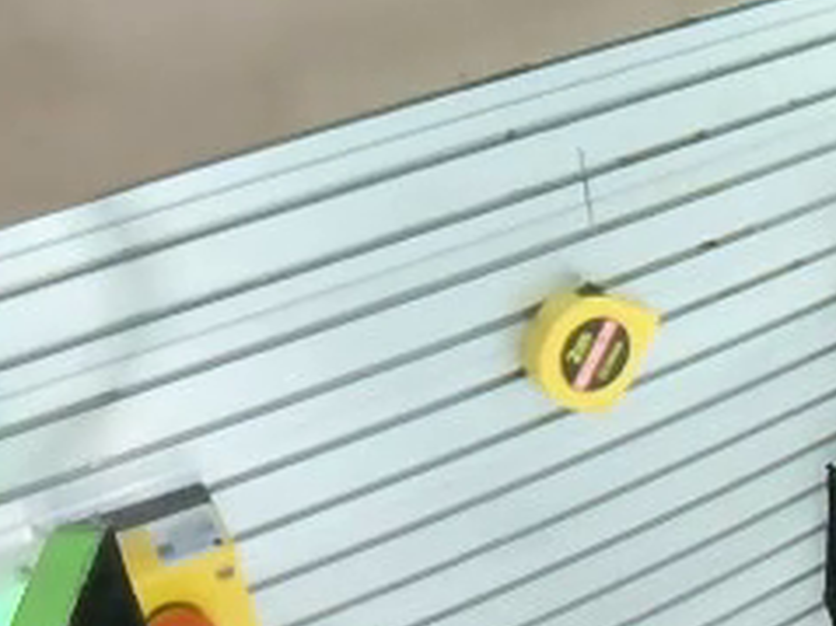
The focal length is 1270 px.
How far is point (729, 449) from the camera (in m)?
0.702
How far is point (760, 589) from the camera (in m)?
0.746
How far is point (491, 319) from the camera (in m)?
0.613
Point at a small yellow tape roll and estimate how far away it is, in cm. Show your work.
Pixel: (585, 340)
Endpoints: (560, 405), (606, 295)
Size in pixels = sqrt((606 - 560)^2 + (405 - 295)^2) = 119 px
Real size: about 5.8 cm
Distance = focal length * real size / size in pixels = 1270 * 5.8 / 119 = 61.9 cm
